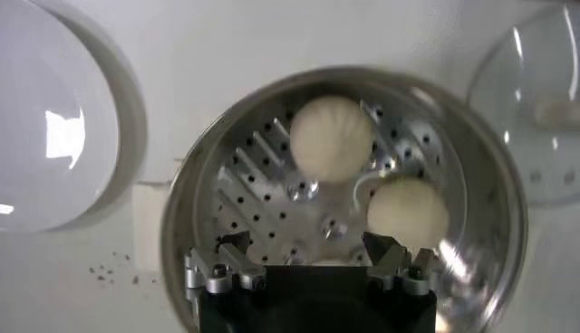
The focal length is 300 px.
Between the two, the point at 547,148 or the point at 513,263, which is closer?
the point at 513,263

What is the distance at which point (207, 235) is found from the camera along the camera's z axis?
0.322 meters

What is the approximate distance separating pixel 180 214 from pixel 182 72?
224 millimetres

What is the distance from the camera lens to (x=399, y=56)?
1.341 feet

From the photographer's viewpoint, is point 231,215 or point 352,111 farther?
point 231,215

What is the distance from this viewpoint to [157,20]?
38.7cm

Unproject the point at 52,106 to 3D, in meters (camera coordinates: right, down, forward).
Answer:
(-0.333, -0.091, 0.409)

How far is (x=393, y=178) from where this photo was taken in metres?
0.311

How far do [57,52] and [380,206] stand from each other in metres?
0.447

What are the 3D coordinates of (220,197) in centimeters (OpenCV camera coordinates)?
(-7.6, 2.7, 31.6)

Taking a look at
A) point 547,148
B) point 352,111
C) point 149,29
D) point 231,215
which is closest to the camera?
point 352,111

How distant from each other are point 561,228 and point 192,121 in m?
0.613

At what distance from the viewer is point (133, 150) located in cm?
42.9

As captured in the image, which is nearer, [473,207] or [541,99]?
[473,207]

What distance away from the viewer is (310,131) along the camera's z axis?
0.260 metres

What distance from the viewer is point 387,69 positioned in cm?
41.2

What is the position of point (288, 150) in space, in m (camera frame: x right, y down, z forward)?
(-0.004, -0.021, 0.298)

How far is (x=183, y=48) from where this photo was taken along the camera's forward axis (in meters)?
0.396

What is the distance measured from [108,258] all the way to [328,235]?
37.0 centimetres

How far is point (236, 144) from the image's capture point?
0.296m

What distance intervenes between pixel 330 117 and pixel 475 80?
291 millimetres

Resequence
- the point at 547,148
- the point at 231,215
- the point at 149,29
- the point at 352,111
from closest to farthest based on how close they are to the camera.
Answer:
the point at 352,111 → the point at 231,215 → the point at 149,29 → the point at 547,148

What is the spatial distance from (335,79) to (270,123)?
0.301 ft
